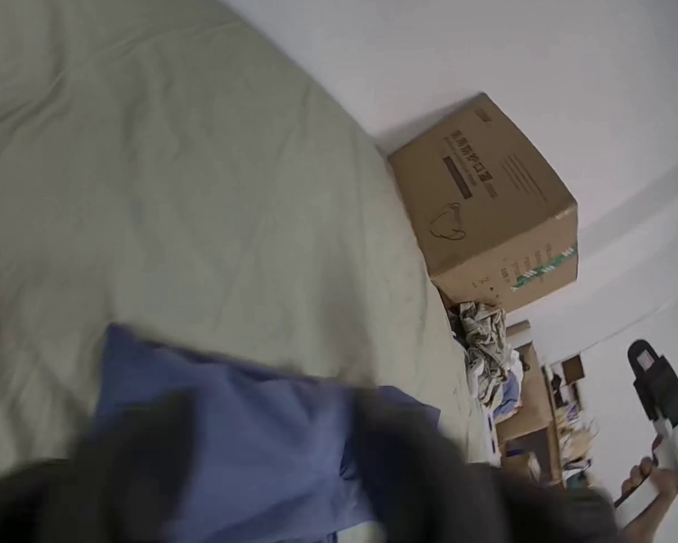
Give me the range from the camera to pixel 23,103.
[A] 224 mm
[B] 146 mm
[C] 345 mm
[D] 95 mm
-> B
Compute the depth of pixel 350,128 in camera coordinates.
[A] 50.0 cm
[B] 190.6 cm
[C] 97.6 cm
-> C
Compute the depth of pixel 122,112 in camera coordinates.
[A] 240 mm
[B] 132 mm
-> A
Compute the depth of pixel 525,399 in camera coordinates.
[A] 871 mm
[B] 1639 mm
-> B
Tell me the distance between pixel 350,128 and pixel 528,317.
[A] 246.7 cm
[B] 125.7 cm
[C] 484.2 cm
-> A
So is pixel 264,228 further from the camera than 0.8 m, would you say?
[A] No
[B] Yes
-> A
